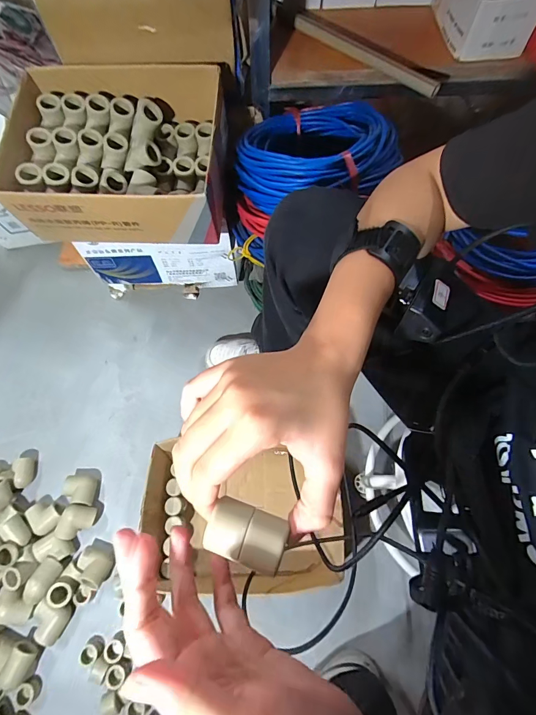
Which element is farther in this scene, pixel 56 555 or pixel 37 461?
pixel 37 461

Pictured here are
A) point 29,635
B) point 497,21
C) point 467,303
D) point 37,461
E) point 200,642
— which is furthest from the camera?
point 37,461

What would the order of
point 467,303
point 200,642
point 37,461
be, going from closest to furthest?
point 200,642
point 467,303
point 37,461

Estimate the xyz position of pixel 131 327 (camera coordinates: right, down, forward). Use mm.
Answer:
(-292, -67, 763)

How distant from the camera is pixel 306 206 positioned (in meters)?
0.316

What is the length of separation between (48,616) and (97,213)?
59.7 centimetres

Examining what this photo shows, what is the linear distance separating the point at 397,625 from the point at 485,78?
838 millimetres

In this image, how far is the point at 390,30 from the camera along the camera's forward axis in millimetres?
539

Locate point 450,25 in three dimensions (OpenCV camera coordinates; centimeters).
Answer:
(27.3, -49.6, 50.4)

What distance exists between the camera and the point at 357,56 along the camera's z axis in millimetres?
521

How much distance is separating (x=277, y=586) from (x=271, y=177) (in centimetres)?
55.5

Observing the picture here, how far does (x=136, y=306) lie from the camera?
2.543 ft

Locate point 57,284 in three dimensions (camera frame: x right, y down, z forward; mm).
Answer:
(-477, -167, 795)

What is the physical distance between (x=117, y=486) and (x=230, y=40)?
0.732 metres

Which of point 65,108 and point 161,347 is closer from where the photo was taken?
point 65,108

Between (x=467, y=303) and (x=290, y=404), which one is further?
(x=467, y=303)

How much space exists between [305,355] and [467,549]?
9.41 inches

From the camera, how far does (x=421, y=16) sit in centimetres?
54.9

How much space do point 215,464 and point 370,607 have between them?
55.1cm

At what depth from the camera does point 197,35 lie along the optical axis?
467mm

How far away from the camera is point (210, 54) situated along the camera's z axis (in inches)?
19.40

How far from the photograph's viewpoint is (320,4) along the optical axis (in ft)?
1.913

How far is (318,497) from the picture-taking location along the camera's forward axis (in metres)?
0.196
